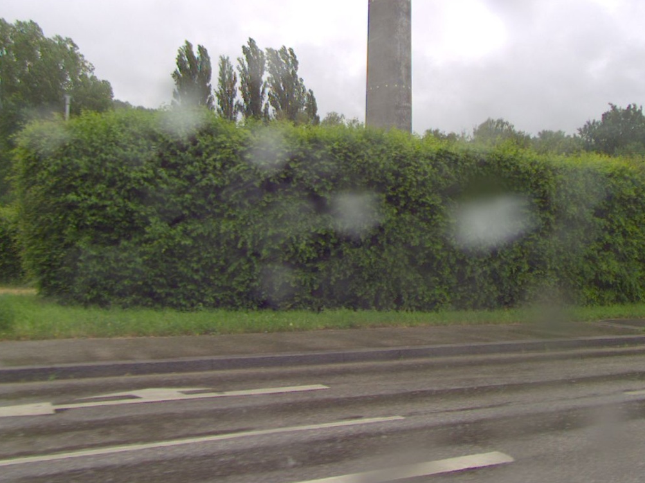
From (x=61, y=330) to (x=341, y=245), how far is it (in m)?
6.05

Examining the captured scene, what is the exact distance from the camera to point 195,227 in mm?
12505

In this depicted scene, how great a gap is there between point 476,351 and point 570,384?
727 centimetres

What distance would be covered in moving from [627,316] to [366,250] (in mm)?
6543

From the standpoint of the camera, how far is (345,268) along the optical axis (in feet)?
44.5

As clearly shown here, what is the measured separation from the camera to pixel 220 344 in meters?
12.8

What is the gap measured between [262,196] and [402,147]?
331 cm

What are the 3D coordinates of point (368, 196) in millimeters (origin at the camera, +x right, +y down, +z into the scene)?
(958, -927, 13651)

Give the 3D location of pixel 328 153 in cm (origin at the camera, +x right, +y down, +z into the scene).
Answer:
(10, -177, 1331)

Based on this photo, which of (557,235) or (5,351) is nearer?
(5,351)

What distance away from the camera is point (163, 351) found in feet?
41.0

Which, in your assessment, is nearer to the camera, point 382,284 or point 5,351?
point 5,351

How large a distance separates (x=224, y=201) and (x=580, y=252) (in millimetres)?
9798

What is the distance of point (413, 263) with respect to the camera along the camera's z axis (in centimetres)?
1421

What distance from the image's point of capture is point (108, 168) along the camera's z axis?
40.8 ft

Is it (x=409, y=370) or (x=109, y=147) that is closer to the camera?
(x=109, y=147)

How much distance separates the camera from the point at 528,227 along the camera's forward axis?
618 inches

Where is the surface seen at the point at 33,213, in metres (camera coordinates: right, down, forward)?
(-6.25, -0.58, 13.35)

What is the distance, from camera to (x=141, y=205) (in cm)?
1241

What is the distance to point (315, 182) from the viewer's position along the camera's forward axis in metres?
13.2

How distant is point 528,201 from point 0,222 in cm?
1634

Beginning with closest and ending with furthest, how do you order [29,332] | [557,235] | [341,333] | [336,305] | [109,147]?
[29,332] < [341,333] < [109,147] < [336,305] < [557,235]

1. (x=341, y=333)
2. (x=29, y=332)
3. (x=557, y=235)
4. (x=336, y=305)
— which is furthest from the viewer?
(x=557, y=235)
